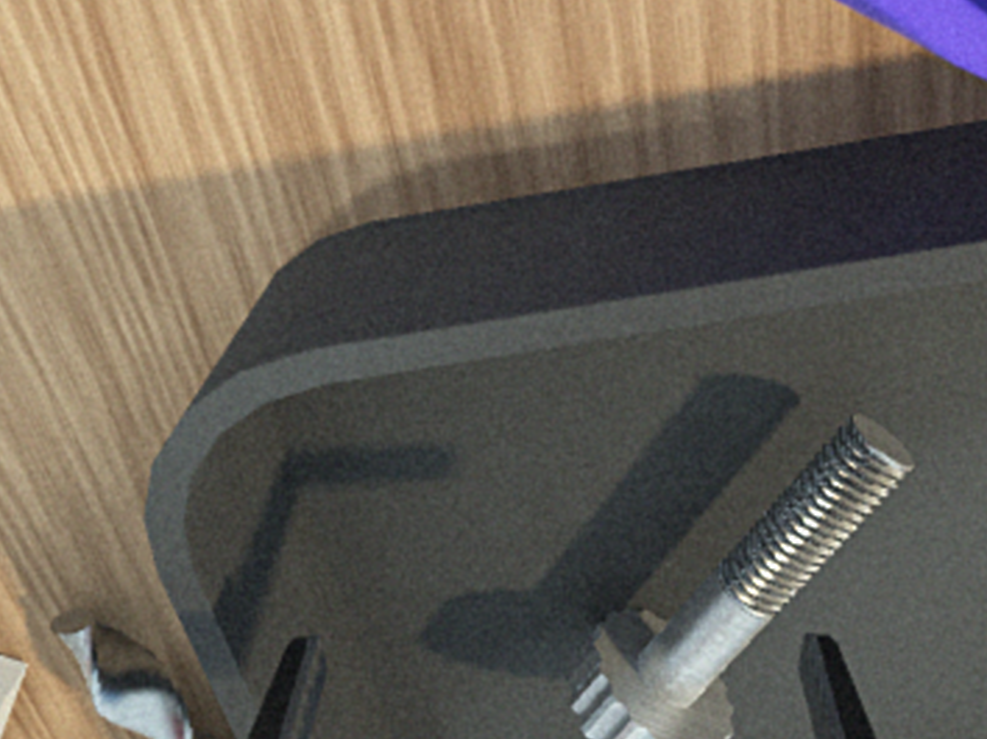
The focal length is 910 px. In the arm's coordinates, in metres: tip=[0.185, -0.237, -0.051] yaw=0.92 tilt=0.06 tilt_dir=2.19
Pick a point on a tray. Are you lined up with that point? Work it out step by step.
Tray: pixel (620, 472)
Where the gripper would land: (561, 458)
Gap right in the picture ≈ 0.010 m
Gap up in the picture ≈ -0.003 m
Picture right, in the arm's axes = (cos(yaw), sin(yaw)) = (cos(0.92), sin(0.92)) = (0.606, 0.796)
Picture up, in the arm's axes = (-sin(yaw), cos(yaw)) = (-0.796, 0.606)
Move = gap right × picture right + gap up × picture up = 0.010 × (0.606, 0.796) + (-0.003) × (-0.796, 0.606) = (0.008, 0.006) m
Goal = tip + move = (0.185, -0.237) + (0.008, 0.006) = (0.193, -0.231) m
Length of the move = √(0.008² + 0.006²) = 0.010 m
Lined up (within 0.02 m)? 0.010 < 0.02, so yes
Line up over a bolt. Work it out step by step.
Bolt: pixel (667, 676)
Where the gripper would land: (561, 458)
Gap right in the picture ≈ 0.017 m
Gap up in the picture ≈ -0.029 m
Picture right, in the arm's axes = (cos(yaw), sin(yaw)) = (cos(0.92), sin(0.92)) = (0.606, 0.796)
Picture up, in the arm's axes = (-sin(yaw), cos(yaw)) = (-0.796, 0.606)
Move = gap right × picture right + gap up × picture up = 0.017 × (0.606, 0.796) + (-0.029) × (-0.796, 0.606) = (0.033, -0.004) m
Goal = tip + move = (0.185, -0.237) + (0.033, -0.004) = (0.218, -0.241) m
Length of the move = √(0.033² + (-0.004)²) = 0.033 m
Lined up already (within 0.02 m)? 0.033 ≥ 0.02, so no
